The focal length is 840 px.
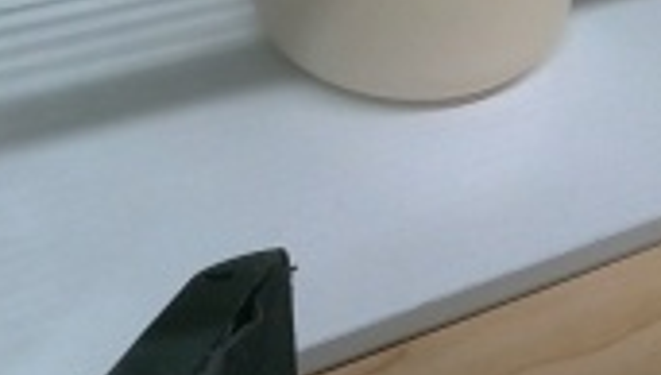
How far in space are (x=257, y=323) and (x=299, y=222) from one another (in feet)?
0.337

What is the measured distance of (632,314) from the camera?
7.38 inches

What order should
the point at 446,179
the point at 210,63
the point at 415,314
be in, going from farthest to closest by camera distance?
the point at 210,63 > the point at 446,179 > the point at 415,314

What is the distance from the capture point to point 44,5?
0.250 metres

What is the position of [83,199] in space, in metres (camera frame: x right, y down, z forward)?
(-0.054, 0.003, 0.199)

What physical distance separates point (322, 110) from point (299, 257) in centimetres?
4.7

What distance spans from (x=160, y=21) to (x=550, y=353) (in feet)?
0.456

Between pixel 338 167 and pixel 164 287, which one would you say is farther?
pixel 338 167

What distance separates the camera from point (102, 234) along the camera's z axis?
0.191 meters

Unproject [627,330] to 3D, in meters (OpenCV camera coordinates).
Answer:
(0.069, 0.033, 0.185)

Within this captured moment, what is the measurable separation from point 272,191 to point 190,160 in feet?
0.072

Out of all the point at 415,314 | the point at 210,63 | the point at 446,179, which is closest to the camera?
the point at 415,314

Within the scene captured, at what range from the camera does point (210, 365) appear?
77 millimetres

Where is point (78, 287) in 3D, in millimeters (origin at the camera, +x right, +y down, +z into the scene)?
(-51, 21, 181)

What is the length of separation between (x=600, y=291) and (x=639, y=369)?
2.2 cm

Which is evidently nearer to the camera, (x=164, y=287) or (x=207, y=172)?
(x=164, y=287)

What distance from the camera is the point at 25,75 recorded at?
229 millimetres

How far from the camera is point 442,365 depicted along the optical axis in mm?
181

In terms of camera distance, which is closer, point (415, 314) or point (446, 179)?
point (415, 314)

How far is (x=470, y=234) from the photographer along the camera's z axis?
0.186m

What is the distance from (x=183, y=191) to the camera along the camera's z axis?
0.198 m

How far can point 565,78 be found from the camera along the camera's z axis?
0.724 ft
